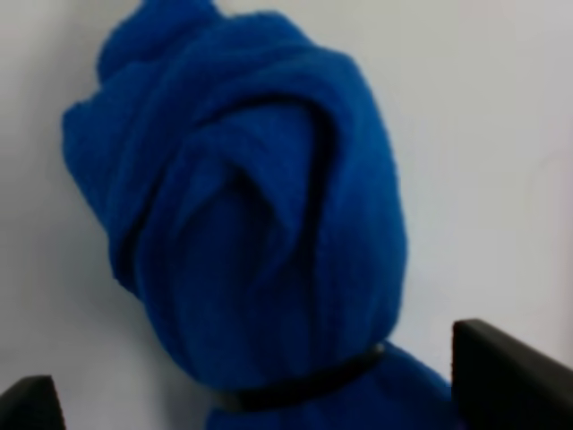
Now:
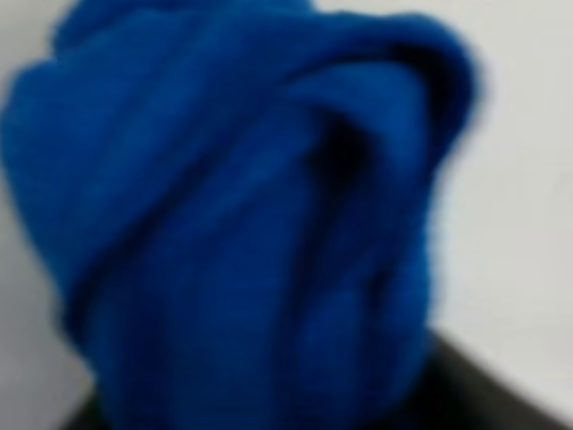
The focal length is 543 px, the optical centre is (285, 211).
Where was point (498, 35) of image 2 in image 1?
[481, 40]
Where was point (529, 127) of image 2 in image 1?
[499, 118]
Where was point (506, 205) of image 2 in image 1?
[473, 178]
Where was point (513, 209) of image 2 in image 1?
[479, 182]
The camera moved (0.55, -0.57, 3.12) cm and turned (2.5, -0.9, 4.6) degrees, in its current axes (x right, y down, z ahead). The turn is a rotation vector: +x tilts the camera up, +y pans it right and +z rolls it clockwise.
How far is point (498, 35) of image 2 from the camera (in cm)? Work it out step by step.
In image 1: (481, 40)
Lens distortion: small
With the camera's turn undone = (481, 40) rotated by (-2.5, 0.9, -4.6) degrees = (475, 50)
Disparity in x = 475 - 498 = -23 px
Pixels from centre = 475 - 285 = 190 px
Depth = (focal length * move right - pixels from centre * move ahead) / disparity = (543 * 0.55 - 190 * 3.12) / (-23) = (298.65 - 592.8) / (-23) = -294.15 / (-23) = 12.8 cm
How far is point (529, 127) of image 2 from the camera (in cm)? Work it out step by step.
In image 1: (499, 118)
Lens distortion: small
With the camera's turn undone = (499, 118) rotated by (-2.5, 0.9, -4.6) degrees = (500, 125)
Disparity in x = 500 - 529 = -29 px
Pixels from centre = 500 - 285 = 215 px
Depth = (focal length * move right - pixels from centre * move ahead) / disparity = (543 * 0.55 - 215 * 3.12) / (-29) = (298.65 - 670.8) / (-29) = -372.15 / (-29) = 12.8 cm
